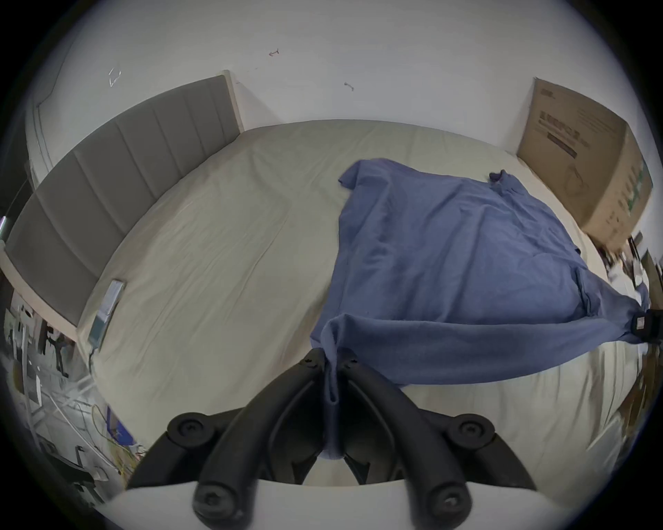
1. Is the point at 479,280 nearer the camera than the point at 209,409, or is it the reverse?
The point at 209,409.
2. how far away is the point at 219,141 from the camera in this shot
Give it in cm.
Roughly 69.1 cm.
3. What distance is the point at 387,390 from the camera at in cm?
Roughly 6.4 cm.
4. Judge whether the point at 433,157 lies more than 22 cm away from the camera.
Yep.
5. If I'm looking through this camera, how far away is the point at 205,287 in cm?
Roughly 24.0 cm.
